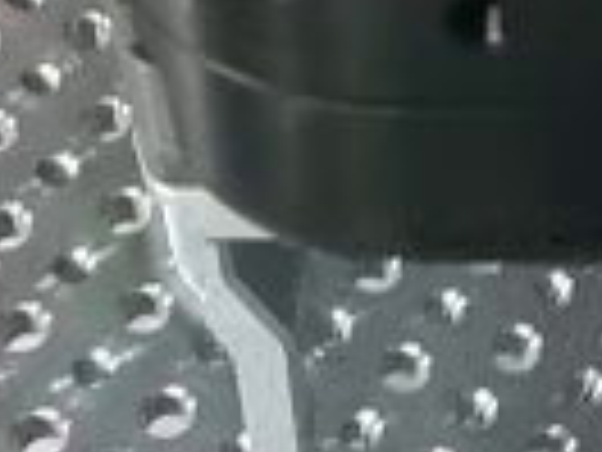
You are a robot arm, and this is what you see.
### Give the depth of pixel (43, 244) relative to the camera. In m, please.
0.243 m.

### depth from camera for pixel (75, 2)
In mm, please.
That's 272 mm.

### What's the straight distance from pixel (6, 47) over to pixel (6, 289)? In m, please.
It's about 0.051 m.

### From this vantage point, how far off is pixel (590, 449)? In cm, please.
Close to 22.4 cm.

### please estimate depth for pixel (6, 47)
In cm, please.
The camera is 26.5 cm from pixel (6, 47).

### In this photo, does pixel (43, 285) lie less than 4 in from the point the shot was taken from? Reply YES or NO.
NO

